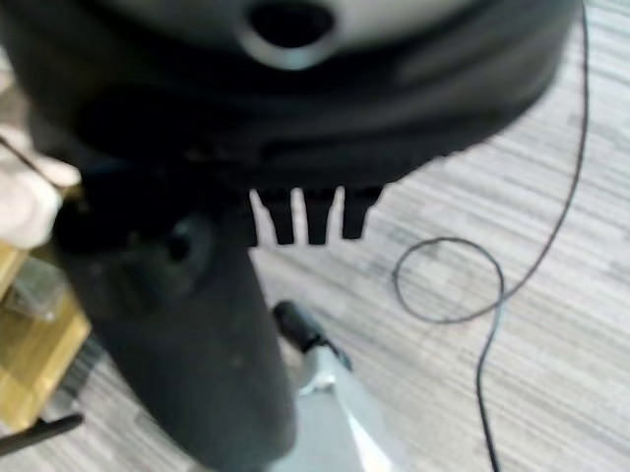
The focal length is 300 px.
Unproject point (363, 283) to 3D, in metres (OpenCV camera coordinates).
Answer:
(0.094, 0.073, 0.543)

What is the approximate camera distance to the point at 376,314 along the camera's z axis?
52.9 centimetres

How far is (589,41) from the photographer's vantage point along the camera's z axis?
0.54 meters

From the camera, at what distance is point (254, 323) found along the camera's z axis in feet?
0.24

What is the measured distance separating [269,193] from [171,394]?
6.3cm

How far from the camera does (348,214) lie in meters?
0.12

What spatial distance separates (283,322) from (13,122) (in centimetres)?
45.7

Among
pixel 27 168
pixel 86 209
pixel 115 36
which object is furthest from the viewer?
pixel 27 168

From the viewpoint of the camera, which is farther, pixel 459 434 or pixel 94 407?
pixel 94 407

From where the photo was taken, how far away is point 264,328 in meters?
0.08

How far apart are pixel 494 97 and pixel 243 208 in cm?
5.5

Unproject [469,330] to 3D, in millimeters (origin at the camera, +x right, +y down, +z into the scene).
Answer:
(265, 148, 500)

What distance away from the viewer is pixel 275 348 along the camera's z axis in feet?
0.27

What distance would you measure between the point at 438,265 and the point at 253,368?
0.51m

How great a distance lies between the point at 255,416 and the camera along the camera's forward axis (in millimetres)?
79

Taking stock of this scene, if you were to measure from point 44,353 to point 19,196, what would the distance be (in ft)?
1.08

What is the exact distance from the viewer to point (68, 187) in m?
0.34

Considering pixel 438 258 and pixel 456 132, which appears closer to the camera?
pixel 456 132

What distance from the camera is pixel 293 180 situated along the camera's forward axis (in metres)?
0.07

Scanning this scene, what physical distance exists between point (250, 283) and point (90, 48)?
5.2cm

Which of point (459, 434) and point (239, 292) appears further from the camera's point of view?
point (459, 434)

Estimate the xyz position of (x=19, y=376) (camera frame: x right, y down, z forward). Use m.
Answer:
(-0.506, 0.229, 0.498)

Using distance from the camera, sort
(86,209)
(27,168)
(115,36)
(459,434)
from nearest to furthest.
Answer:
1. (115,36)
2. (86,209)
3. (27,168)
4. (459,434)
